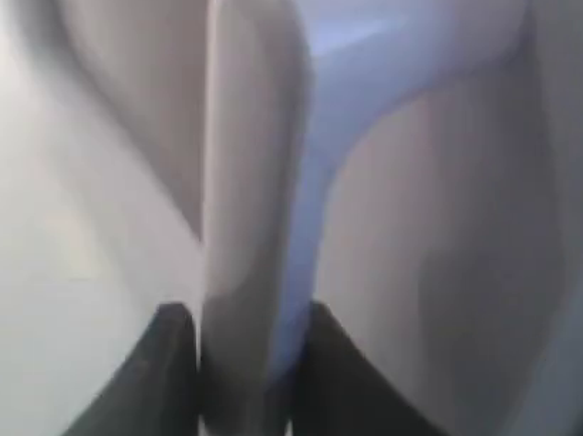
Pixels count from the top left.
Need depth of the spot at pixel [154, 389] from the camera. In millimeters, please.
87 millimeters
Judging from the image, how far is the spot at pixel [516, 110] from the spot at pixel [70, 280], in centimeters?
27.2 centimeters
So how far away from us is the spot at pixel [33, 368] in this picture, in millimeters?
292 millimeters
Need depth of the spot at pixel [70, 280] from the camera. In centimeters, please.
33.0 centimeters
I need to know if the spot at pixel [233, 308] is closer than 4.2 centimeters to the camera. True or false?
False
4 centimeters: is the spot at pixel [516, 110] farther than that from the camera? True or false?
True
